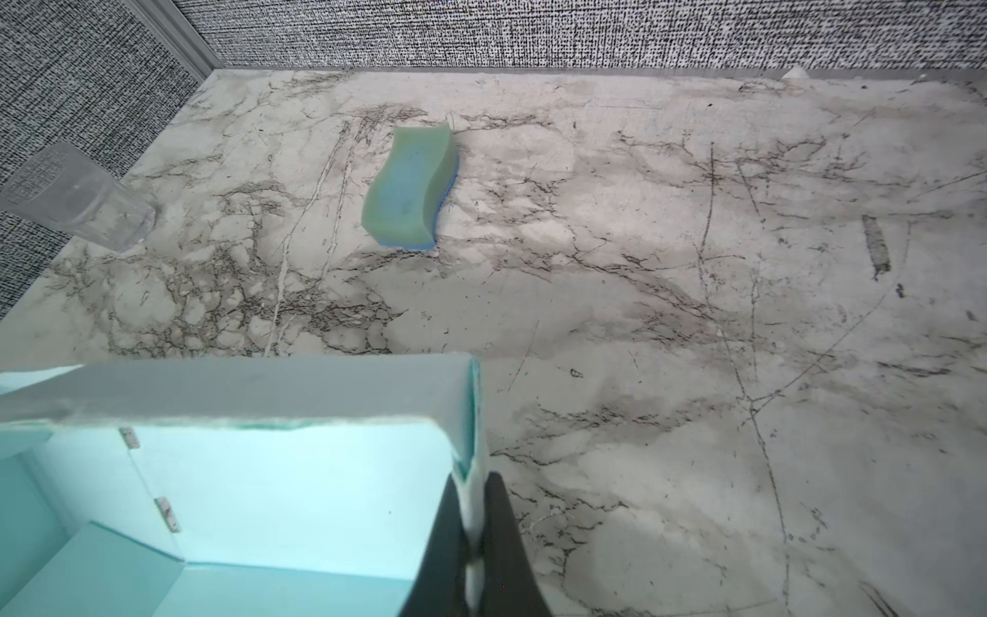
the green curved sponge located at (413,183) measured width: 64 millimetres
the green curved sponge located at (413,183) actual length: 111 millimetres
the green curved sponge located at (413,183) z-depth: 298 millimetres
